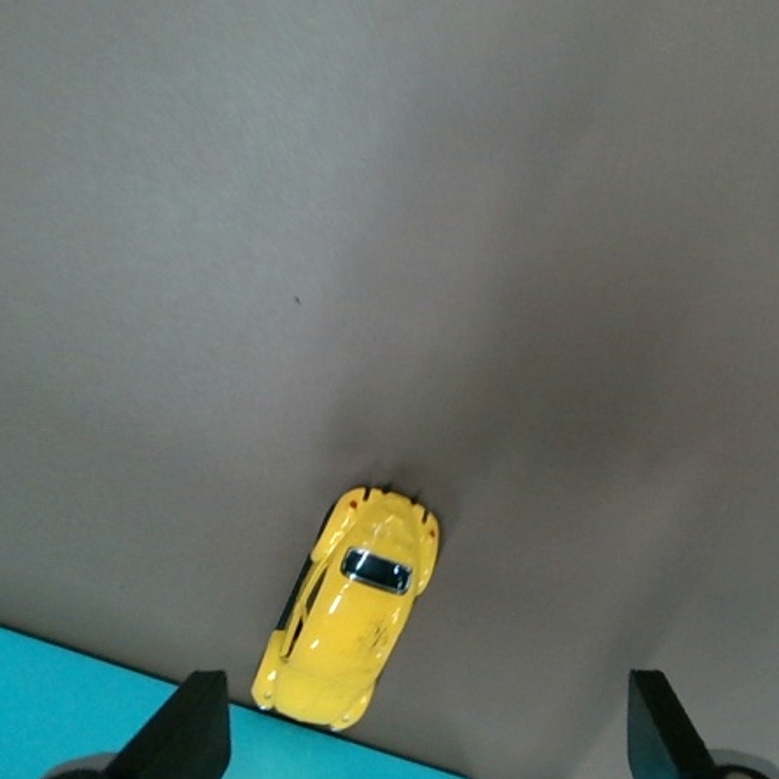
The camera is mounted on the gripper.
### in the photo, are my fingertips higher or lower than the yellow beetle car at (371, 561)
lower

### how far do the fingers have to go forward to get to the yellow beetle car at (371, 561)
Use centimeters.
about 8.3 cm

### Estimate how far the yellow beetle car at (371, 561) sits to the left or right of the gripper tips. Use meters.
0.026 m left

